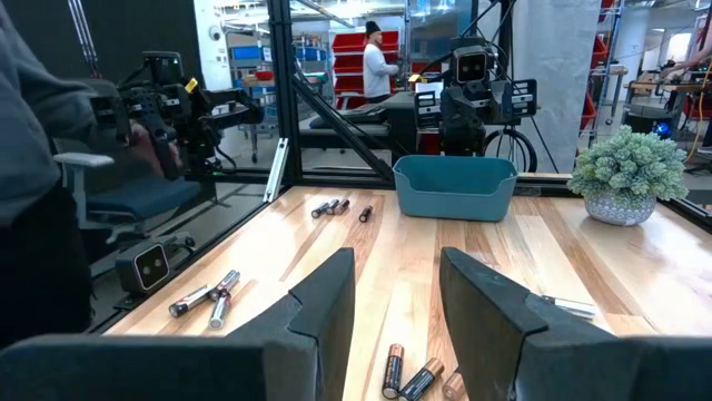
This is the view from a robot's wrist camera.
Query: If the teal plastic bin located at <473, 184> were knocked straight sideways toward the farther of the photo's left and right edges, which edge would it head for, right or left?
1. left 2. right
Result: 1
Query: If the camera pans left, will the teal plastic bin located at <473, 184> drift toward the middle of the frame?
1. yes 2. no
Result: 2
